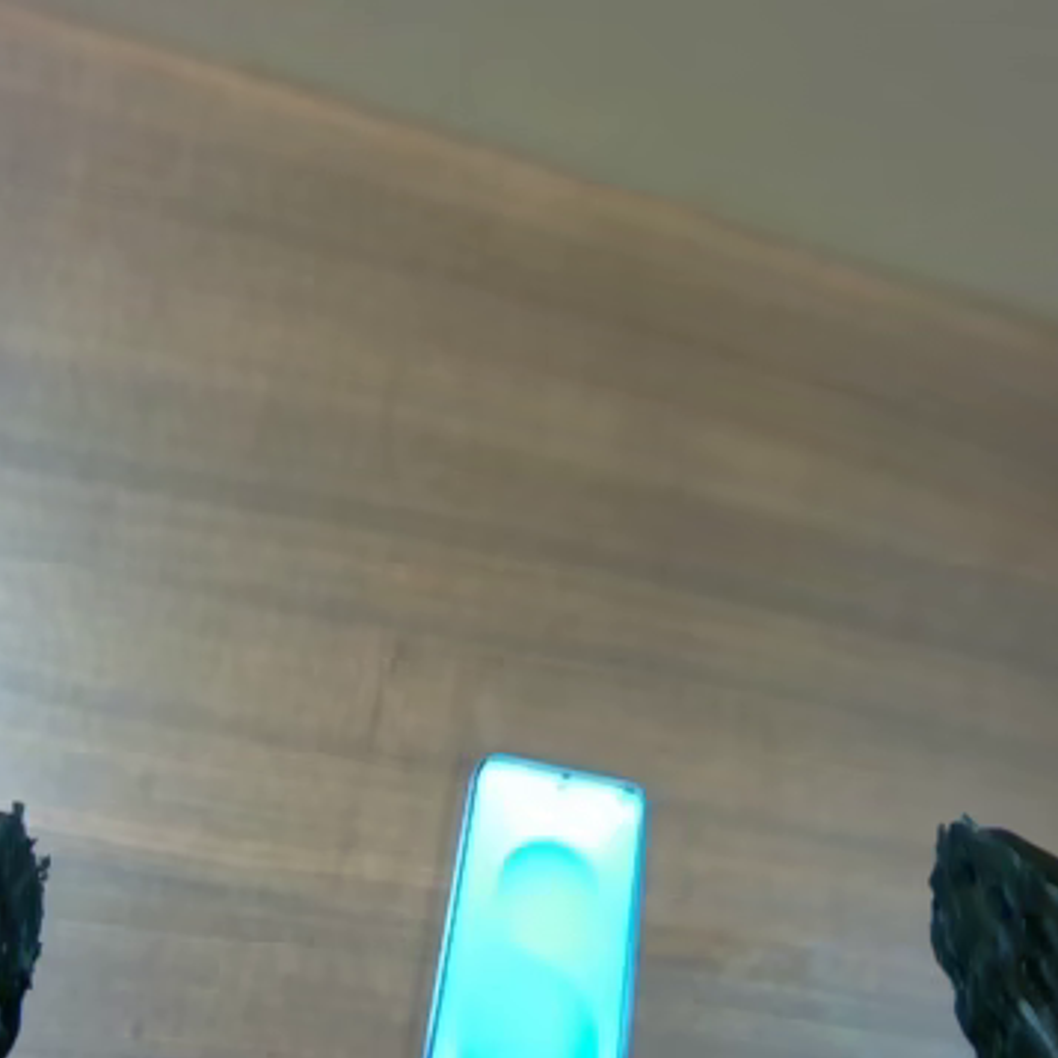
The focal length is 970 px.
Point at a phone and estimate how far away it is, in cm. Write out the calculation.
Location: (534, 997)
Edge pixels: (447, 904), (634, 935)
Size in pixels = sqrt((634 - 447)^2 + (935 - 904)^2) = 190 px
True size ≈ 7.1 cm
Depth = focal length * true size / size in pixels = 970 * 7.1 / 190 = 36.2 cm
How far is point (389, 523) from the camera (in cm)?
40.6
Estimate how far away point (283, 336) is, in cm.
43.1
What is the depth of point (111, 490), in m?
0.380
